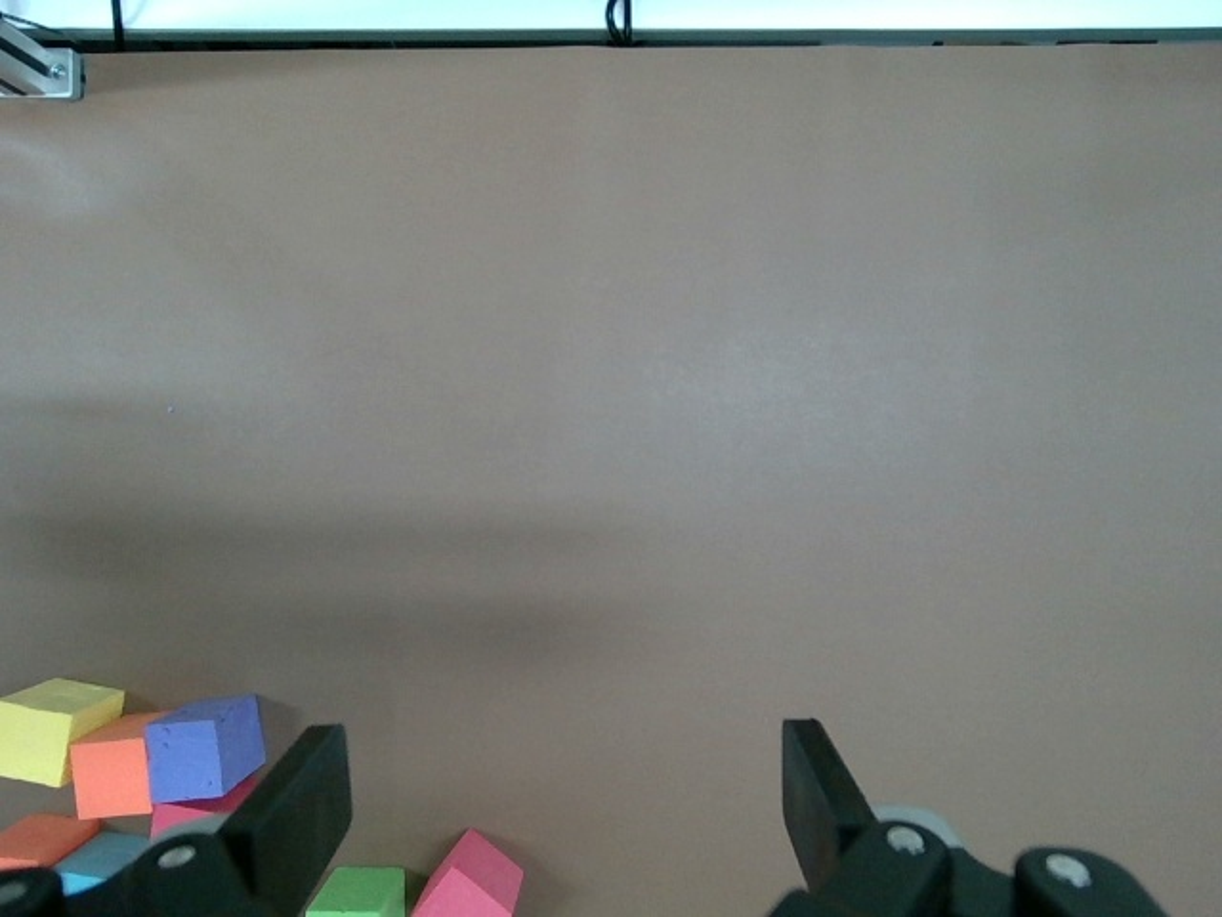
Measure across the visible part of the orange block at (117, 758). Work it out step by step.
True size: about 7.1 cm
Edge pixels: (117, 721), (117, 816)
Size in pixels = 816 - 721 = 95 px
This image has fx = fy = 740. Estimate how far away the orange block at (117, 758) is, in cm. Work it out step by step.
Depth = focal length * true size / size in pixels = 740 * 7.1 / 95 = 55.3 cm
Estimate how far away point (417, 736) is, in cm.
62.0
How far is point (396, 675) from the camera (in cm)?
62.0
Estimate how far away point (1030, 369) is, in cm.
58.8
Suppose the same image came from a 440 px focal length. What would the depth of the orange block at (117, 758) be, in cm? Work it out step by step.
Depth = focal length * true size / size in pixels = 440 * 7.1 / 95 = 32.9 cm
